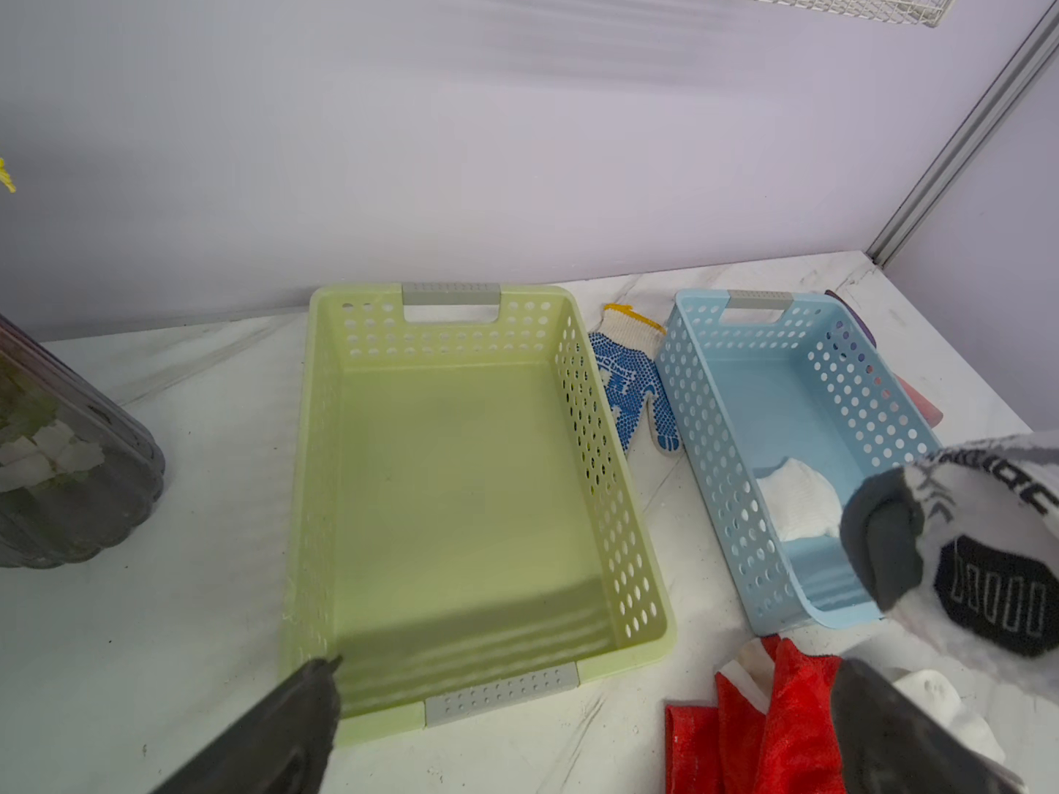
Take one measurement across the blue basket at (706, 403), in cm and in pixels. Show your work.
True size ~ 22.4 cm
Edge pixels: (698, 485), (916, 405)
Size in the image = sqrt((916 - 698)**2 + (485 - 405)**2) = 232 px
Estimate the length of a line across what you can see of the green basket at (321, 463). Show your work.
True size ~ 29.5 cm
Edge pixels: (381, 285), (496, 706)
Size in the image = sqrt((496 - 381)**2 + (706 - 285)**2) = 436 px
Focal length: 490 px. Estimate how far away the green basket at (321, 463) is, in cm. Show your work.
Distance from the camera = focal length * true size / size in the image = 490 * 29.5 / 436 = 33.2 cm
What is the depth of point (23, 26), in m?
0.29
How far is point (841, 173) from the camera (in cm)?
66.2
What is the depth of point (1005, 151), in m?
0.66
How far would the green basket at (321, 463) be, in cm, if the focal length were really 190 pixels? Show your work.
Distance from the camera = focal length * true size / size in the image = 190 * 29.5 / 436 = 12.9 cm
